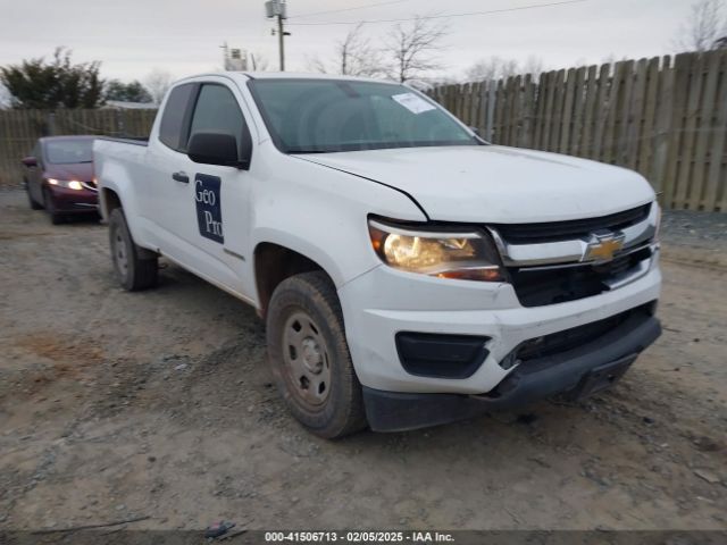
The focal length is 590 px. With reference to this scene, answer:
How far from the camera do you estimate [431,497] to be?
2631 millimetres

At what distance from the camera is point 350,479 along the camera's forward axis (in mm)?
2764

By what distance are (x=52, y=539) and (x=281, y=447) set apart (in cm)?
107

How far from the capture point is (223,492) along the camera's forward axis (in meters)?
2.69

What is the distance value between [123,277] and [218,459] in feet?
11.6

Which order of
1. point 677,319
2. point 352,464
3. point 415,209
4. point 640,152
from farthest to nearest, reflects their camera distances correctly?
1. point 640,152
2. point 677,319
3. point 352,464
4. point 415,209

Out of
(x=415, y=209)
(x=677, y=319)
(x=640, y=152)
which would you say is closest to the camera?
(x=415, y=209)

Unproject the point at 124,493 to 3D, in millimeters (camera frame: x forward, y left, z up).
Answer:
(2688, 1092, -1009)

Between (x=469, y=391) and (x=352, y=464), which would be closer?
(x=469, y=391)

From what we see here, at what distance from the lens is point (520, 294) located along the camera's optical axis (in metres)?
2.47

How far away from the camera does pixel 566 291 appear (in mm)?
2590

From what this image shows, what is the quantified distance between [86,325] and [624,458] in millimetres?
4148

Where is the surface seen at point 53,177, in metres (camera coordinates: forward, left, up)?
(9.92, 5.22, 1.60)

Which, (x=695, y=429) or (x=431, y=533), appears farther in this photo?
(x=695, y=429)

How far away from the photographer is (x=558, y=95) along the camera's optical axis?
371 inches

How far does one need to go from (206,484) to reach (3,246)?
22.8 feet

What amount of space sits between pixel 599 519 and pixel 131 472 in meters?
2.14

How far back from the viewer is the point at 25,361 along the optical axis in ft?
13.5

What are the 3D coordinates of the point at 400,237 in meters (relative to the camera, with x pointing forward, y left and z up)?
(2.41, -0.15, 0.14)

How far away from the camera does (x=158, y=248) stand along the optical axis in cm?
494

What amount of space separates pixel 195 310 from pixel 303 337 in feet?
8.20

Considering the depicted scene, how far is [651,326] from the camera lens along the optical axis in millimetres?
2975

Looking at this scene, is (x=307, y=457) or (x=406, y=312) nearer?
(x=406, y=312)
